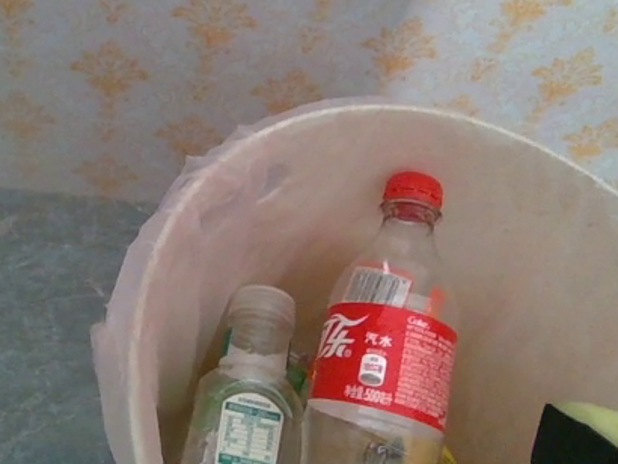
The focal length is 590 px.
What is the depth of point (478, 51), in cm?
44.9
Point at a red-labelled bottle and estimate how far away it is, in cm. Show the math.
Pixel: (377, 409)
Edges: (314, 367), (449, 386)
Size in the image = sqrt((449 - 314)**2 + (386 - 367)**2) = 136 px
Physical size ~ 5.9 cm
Depth = focal length * physical size / size in the image = 590 * 5.9 / 136 = 25.6 cm
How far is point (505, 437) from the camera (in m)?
0.361
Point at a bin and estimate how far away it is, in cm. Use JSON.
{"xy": [584, 305], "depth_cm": 30.8}
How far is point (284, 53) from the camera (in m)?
0.448
